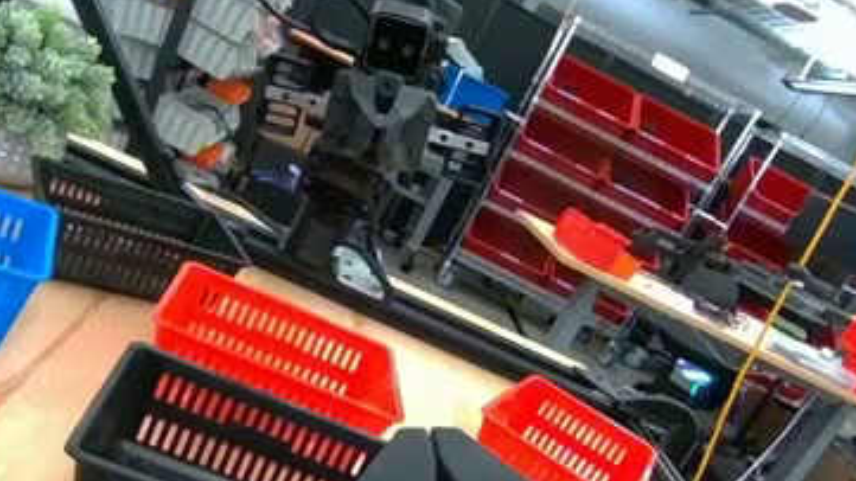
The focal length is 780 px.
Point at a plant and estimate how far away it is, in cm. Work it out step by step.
Position in the image: (13, 72)
Opposite edges: (7, 131), (14, 6)
Span in pixels = √((14 - 7)² + (131 - 6)²) = 125 px
Real span ≈ 9.6 cm
Distance = focal length · real span / span in pixels = 780 · 9.6 / 125 = 59.9 cm
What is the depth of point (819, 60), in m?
4.39
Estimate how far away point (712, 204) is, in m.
4.69
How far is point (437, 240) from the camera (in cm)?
465.7
